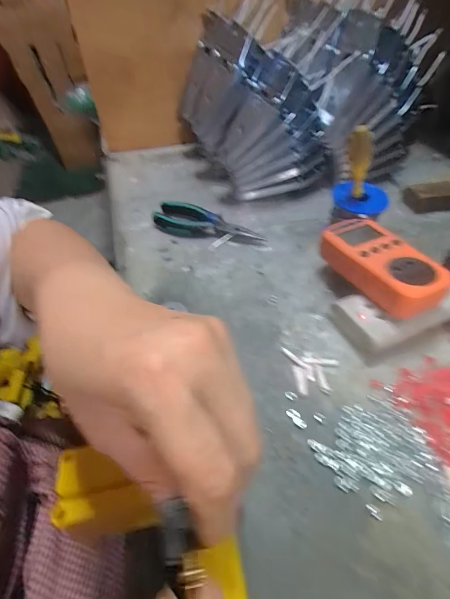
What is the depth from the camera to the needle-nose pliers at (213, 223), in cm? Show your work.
Edges: (155, 225), (260, 235)
Real span across the view ≈ 14.4 cm
Apparent span = √((260 - 155)² + (235 - 225)²) = 105 px
Focal length ≈ 310 px
Distance from the camera = focal length · real span / apparent span = 310 · 14.4 / 105 = 42.5 cm
